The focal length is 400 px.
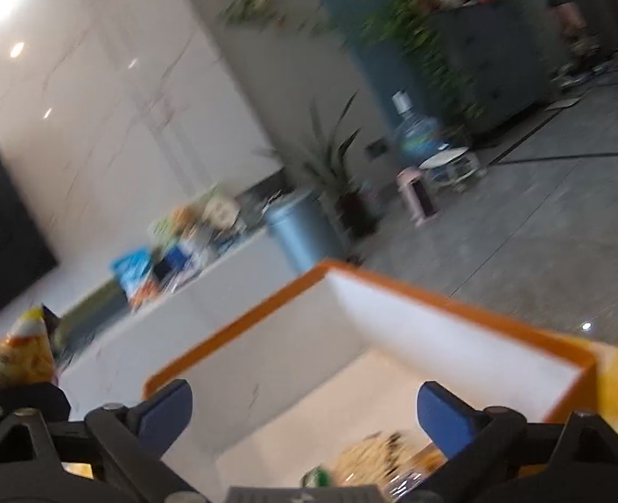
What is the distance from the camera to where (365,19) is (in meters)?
2.149

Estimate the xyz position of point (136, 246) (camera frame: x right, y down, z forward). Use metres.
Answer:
(-0.793, -0.036, 1.742)

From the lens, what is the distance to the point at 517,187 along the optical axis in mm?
1569

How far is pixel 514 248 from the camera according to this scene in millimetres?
1172

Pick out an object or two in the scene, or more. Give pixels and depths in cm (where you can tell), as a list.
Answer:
- green roll [316,476]
- Mimi bag [23,363]: 10.8 cm

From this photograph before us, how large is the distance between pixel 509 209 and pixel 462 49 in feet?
4.323

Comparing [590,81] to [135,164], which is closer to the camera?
[135,164]

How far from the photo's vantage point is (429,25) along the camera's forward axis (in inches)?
82.29

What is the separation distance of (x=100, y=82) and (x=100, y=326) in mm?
1159

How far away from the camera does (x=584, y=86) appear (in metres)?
2.659

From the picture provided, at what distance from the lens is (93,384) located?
1436 millimetres

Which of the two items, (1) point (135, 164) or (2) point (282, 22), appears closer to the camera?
(1) point (135, 164)

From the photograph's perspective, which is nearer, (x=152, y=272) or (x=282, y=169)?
(x=152, y=272)

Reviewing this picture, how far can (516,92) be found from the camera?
237.7cm

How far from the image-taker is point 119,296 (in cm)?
172.0

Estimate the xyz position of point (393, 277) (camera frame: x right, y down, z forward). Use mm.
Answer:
(304, 92, 1425)

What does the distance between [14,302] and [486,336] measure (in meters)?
1.935

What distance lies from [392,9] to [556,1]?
268.7 centimetres
